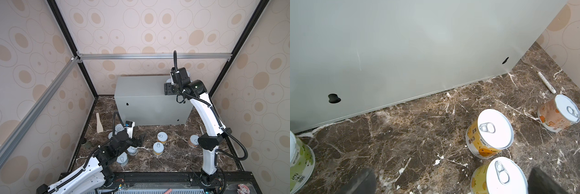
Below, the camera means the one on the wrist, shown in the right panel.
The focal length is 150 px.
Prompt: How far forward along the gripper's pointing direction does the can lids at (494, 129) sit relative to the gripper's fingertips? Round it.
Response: 7 in

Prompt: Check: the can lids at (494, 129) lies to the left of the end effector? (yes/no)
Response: no

